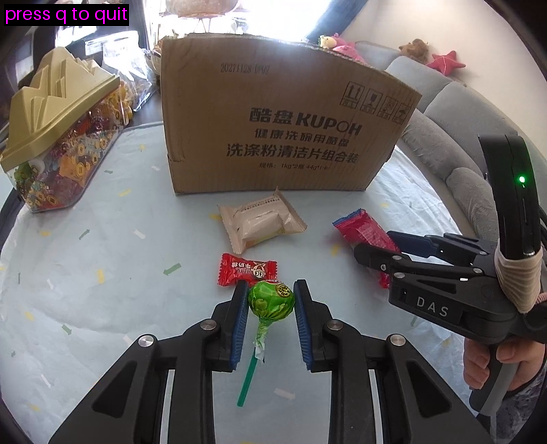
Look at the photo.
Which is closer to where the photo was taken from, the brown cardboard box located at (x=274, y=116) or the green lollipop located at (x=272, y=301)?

the green lollipop

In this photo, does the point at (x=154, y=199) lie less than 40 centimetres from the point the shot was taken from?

yes

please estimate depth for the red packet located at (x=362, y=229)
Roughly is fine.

~18 centimetres

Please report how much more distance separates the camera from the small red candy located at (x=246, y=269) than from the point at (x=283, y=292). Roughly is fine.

~4 centimetres

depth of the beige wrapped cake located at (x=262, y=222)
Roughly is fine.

~16 centimetres

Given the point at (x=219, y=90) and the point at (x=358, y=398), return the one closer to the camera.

the point at (x=358, y=398)

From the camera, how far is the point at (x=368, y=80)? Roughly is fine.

~12 centimetres

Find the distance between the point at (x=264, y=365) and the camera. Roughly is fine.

~12 centimetres

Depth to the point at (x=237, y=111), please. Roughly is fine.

~14 centimetres

